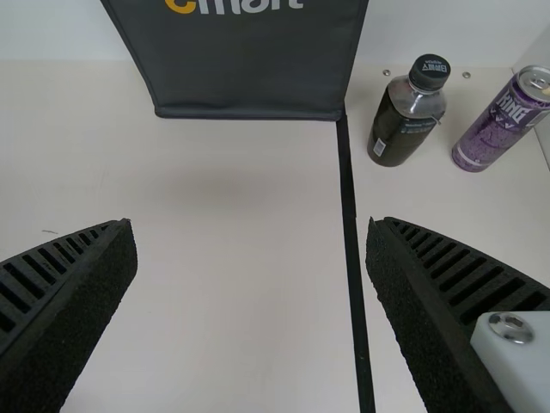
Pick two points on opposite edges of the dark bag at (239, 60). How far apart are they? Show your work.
Actual size ≈ 29.3 cm
Endpoints: (134, 60), (352, 60)
Size in pixels = 352 − 134 = 218 px
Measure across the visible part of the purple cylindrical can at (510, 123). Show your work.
Actual size ≈ 5.5 cm
Endpoints: (489, 105), (524, 135)
Size in pixels = √((524 − 489)² + (135 − 105)²) = 46 px
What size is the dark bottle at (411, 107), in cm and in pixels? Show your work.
Actual size ≈ 16.1 cm
Endpoints: (389, 165), (433, 54)
Size in pixels = √((433 − 389)² + (165 − 54)²) = 119 px
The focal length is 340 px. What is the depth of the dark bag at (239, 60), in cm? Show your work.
Distance from the camera = focal length × actual size / size in pixels = 340 × 29.3 / 218 = 45.7 cm
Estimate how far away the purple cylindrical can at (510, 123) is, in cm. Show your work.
Distance from the camera = focal length × actual size / size in pixels = 340 × 5.5 / 46 = 40.7 cm
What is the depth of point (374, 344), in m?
0.40
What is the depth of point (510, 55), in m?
0.58
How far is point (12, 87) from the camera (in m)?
0.57
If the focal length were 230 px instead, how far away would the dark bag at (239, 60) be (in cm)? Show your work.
Distance from the camera = focal length × actual size / size in pixels = 230 × 29.3 / 218 = 30.9 cm
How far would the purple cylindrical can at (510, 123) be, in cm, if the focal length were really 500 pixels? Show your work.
Distance from the camera = focal length × actual size / size in pixels = 500 × 5.5 / 46 = 59.8 cm
